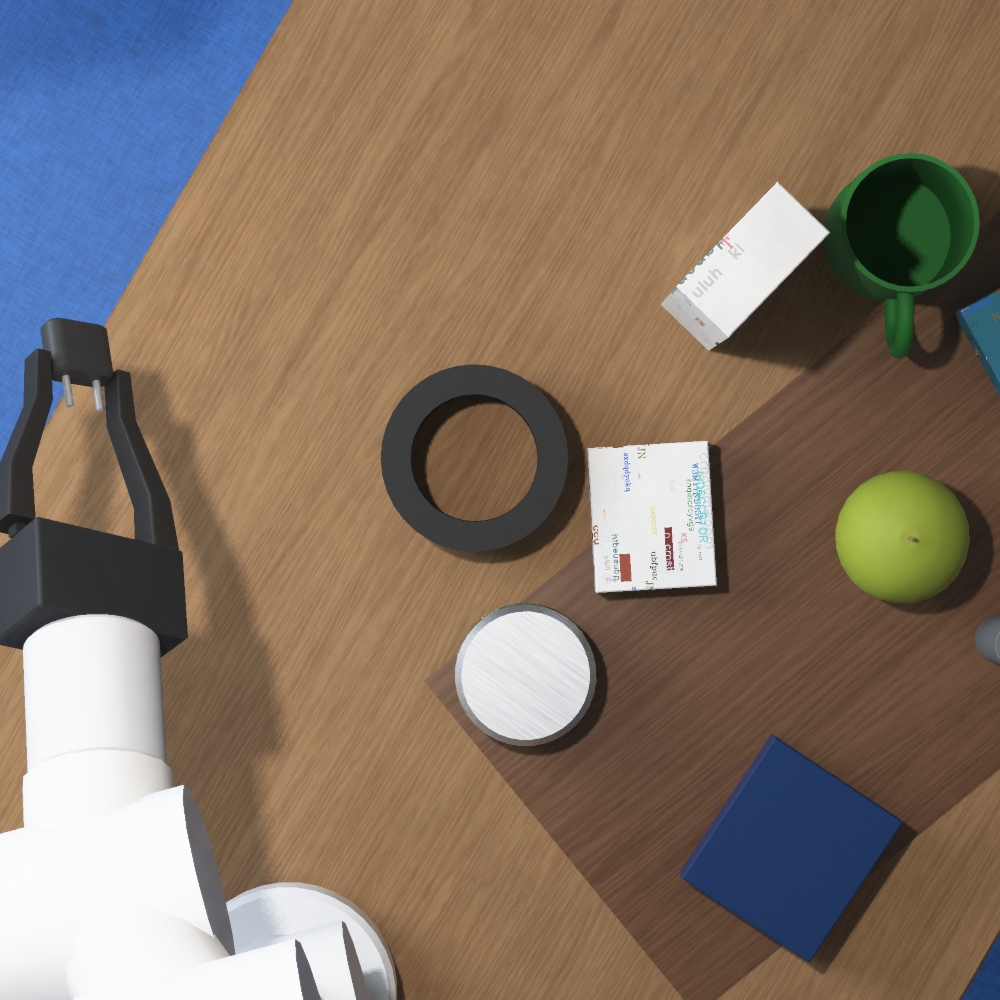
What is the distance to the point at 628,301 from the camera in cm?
206.7

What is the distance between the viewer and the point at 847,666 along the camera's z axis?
2.067 metres

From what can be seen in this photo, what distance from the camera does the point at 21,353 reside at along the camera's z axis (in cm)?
289.3

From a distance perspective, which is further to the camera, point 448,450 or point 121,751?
point 448,450

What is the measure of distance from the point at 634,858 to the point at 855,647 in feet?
0.611

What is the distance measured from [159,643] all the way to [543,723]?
35.4cm

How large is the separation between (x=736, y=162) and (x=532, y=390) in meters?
0.194

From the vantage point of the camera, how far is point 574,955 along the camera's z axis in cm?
206.8

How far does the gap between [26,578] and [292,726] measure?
37.5 cm

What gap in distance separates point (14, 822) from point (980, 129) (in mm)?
724

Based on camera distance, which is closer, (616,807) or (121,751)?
(121,751)

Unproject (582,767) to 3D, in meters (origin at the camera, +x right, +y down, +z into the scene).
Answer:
(0.050, 0.163, 2.068)

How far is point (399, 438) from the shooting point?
2.019m

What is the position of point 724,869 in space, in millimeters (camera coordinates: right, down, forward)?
(135, 222, 2036)

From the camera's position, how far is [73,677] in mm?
1701

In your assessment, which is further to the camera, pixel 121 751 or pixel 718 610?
pixel 718 610

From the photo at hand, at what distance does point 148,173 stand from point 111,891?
134.9 cm

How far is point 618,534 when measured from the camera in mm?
2036

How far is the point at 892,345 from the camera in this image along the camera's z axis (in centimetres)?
201.1

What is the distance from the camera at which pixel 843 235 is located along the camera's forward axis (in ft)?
6.426

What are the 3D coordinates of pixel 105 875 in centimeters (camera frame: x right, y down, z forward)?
(-19.0, 18.1, 163.6)
